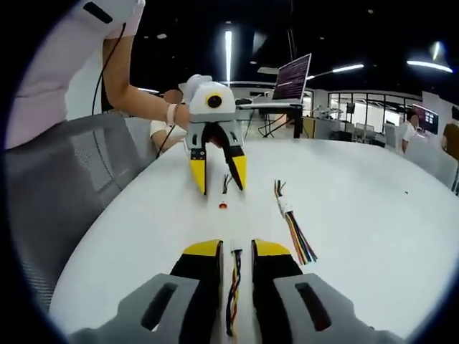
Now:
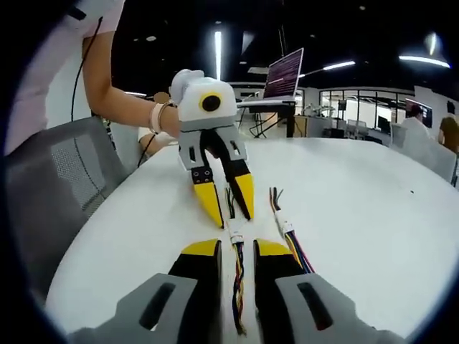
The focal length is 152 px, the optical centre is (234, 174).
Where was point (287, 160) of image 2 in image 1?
[292, 158]
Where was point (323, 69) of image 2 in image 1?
[332, 71]
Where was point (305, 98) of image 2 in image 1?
[314, 100]
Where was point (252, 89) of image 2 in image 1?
[261, 88]
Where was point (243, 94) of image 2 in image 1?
[252, 93]
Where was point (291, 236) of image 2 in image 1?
[291, 217]
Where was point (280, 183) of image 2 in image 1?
[285, 177]
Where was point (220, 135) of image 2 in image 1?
moved
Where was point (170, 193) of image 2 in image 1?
[188, 181]
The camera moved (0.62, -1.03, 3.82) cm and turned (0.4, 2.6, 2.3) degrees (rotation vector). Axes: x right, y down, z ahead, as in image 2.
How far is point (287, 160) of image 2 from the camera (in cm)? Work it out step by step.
Match in image 1: (292, 158)
Lens distortion: small
Without the rotation = (292, 158) rotated by (-0.4, -2.6, -2.3) degrees = (284, 157)
Parallax in x = 284 - 287 = -3 px, too small to triangulate
Estimated depth: about 34.1 cm
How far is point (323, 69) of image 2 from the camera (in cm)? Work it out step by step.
Match in image 1: (332, 71)
Lens distortion: too large to triangulate
Estimated depth: about 325.9 cm
